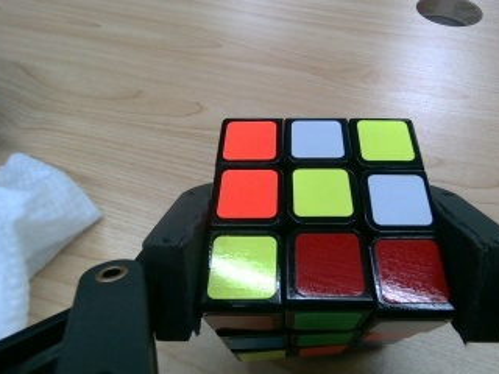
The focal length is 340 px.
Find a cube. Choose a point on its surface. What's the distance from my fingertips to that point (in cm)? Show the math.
Where the fingertips would meet: at (314, 206), depth ≈ 11.2 cm
Cube: at (325, 208), depth ≈ 8.1 cm
Forward = object depth - fingertip depth = 8.1 - 11.2 = -3.1 cm
Right of the fingertips ≈ 0.0 cm
Down from the fingertips ≈ -0.1 cm
Distance = sqrt(forward^2 + right^2 + down^2) = sqrt((-3.1)^2 + 0.0^2 + (-0.1)^2) = 3.1 cm
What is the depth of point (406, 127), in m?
0.097
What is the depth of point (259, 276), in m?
0.071
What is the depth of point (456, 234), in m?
0.074
